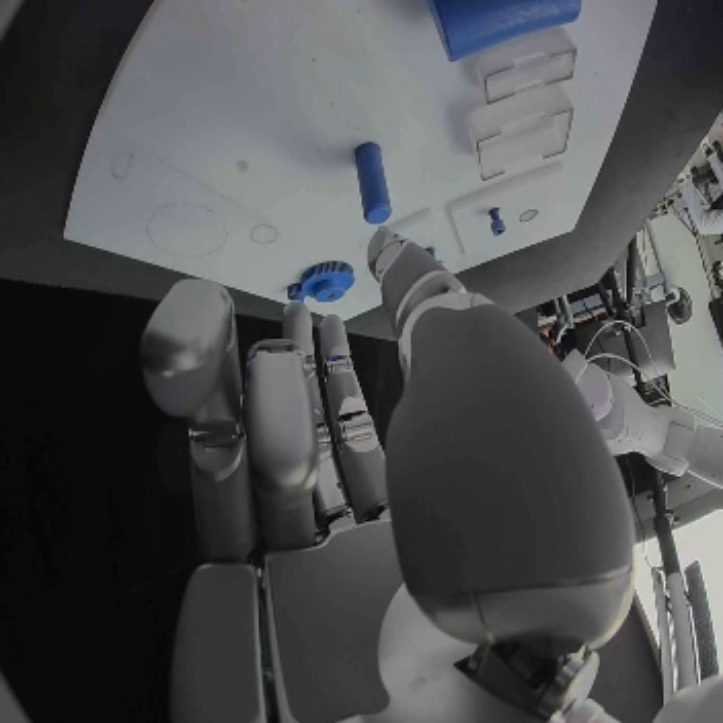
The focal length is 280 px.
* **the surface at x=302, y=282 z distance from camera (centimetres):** 28.5
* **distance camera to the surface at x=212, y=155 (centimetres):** 12.2
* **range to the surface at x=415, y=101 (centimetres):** 12.9
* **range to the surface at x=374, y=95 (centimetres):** 11.6
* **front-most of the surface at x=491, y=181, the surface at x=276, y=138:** surface at x=276, y=138
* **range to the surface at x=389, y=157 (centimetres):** 16.5
